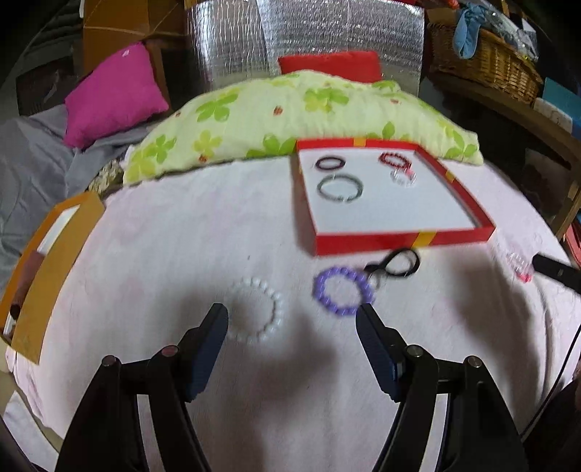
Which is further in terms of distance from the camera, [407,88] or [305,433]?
[407,88]

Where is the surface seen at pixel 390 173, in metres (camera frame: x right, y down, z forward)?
(0.172, -0.131, 0.340)

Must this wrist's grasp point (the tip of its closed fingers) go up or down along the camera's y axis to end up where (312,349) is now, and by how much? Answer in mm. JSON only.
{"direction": "down", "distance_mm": 48}

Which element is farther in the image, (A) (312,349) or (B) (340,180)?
(B) (340,180)

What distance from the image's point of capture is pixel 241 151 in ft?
1.29

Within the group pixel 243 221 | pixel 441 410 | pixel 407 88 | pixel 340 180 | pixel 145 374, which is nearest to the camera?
pixel 145 374

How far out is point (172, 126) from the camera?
40.1cm

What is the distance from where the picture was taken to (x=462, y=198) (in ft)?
0.93

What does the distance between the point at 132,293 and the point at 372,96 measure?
562 millimetres

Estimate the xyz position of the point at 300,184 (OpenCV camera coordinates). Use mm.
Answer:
(16, -101, 337)

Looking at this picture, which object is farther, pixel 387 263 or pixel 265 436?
pixel 387 263

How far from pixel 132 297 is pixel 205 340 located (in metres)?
0.20

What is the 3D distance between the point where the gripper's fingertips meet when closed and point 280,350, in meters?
0.07

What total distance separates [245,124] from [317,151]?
14.8 centimetres

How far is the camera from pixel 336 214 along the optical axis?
27.7 centimetres

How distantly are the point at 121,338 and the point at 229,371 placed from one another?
133 millimetres

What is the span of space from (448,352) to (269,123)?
1.438 feet

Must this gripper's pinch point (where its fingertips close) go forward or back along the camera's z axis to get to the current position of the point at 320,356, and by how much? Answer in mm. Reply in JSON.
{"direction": "forward", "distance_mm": 37}

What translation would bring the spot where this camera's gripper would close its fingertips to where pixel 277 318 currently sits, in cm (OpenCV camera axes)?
(-1.1, 2.7, 6.2)

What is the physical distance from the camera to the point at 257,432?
4.99 inches

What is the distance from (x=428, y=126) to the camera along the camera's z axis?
368 millimetres

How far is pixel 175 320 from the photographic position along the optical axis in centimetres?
19.3

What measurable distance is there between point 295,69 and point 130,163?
0.71 m

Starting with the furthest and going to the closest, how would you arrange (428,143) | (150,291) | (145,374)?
(428,143), (150,291), (145,374)

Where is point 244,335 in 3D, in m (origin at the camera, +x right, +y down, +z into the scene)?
(-0.041, 0.075, 0.183)

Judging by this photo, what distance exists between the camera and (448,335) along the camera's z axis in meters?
0.16

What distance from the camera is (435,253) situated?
0.743 feet
